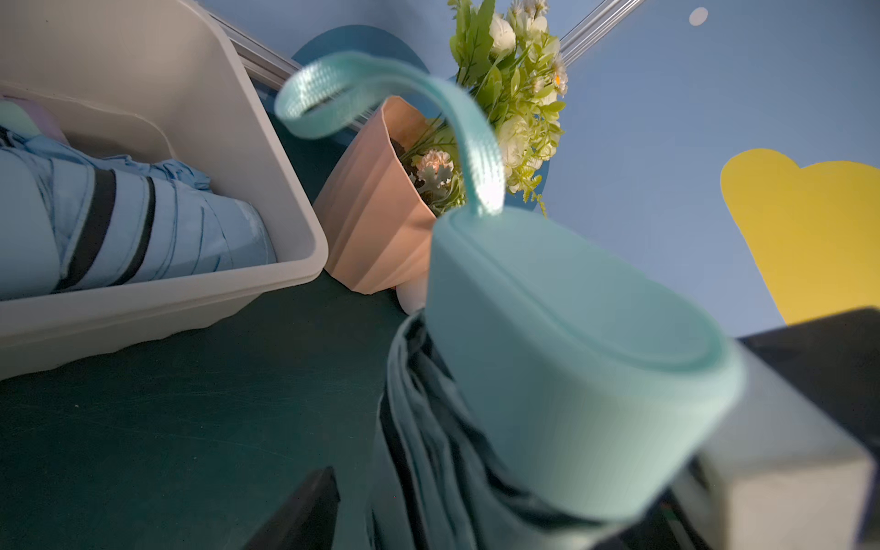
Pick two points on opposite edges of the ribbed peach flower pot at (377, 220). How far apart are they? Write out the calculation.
Physical size ≈ 19.4 cm
Edge pixels: (366, 123), (381, 289)
Apparent size = √((381 - 366)² + (289 - 123)²) = 167 px
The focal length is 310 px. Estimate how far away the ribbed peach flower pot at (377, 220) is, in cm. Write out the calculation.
Depth = focal length × physical size / apparent size = 310 × 19.4 / 167 = 36.0 cm
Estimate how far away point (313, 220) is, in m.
0.22
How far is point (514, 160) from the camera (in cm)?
33.6
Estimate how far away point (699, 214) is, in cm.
57.3
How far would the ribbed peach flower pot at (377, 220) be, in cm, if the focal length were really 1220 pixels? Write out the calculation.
Depth = focal length × physical size / apparent size = 1220 × 19.4 / 167 = 141.7 cm
